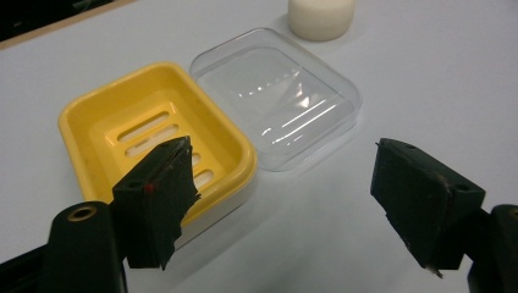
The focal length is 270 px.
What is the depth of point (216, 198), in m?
0.138
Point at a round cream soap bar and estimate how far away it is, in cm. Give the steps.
Location: (320, 15)
Endpoints: (287, 20), (352, 20)
Span in the image = 352 - 287 = 65 px
Actual span: about 6.3 cm
Distance = focal length * actual span / span in the image = 270 * 6.3 / 65 = 26.2 cm
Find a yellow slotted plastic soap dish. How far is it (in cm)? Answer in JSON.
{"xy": [97, 115], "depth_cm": 19.9}
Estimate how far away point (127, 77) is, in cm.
20.0
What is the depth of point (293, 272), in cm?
14.6
